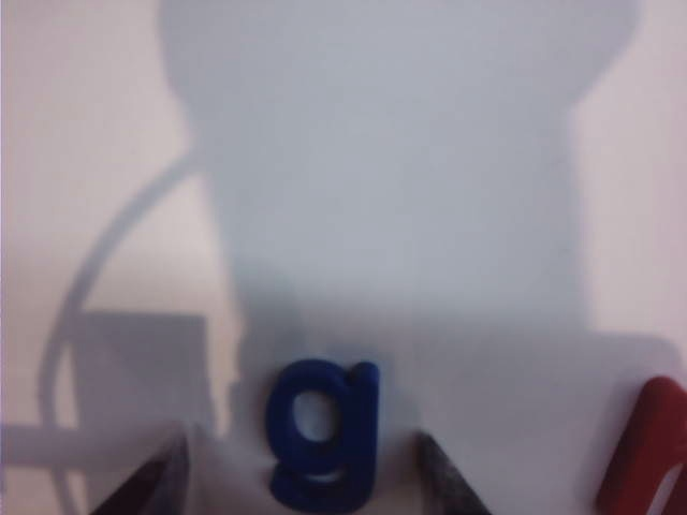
### Left of the end effector or right of it, where's the dark red magnet?
right

### What's the camera depth reading for the dark red magnet (millimetres)?
96 millimetres

